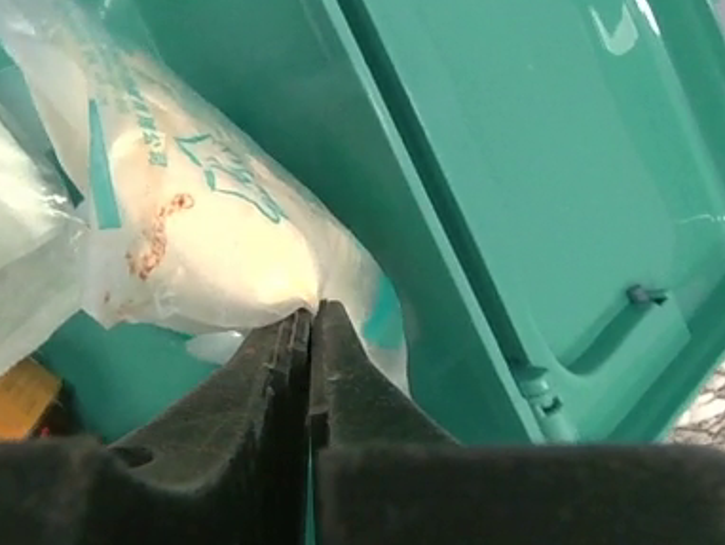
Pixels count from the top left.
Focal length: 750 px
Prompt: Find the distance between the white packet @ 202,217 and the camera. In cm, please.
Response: It's roughly 12.6 cm from the lens.

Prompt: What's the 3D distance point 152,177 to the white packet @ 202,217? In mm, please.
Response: ~11 mm

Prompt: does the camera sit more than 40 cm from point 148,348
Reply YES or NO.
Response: NO

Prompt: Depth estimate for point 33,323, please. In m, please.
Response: About 0.204 m.

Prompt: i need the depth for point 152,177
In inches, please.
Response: Roughly 4.9 in.

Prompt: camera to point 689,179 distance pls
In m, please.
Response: I'd estimate 0.284 m.

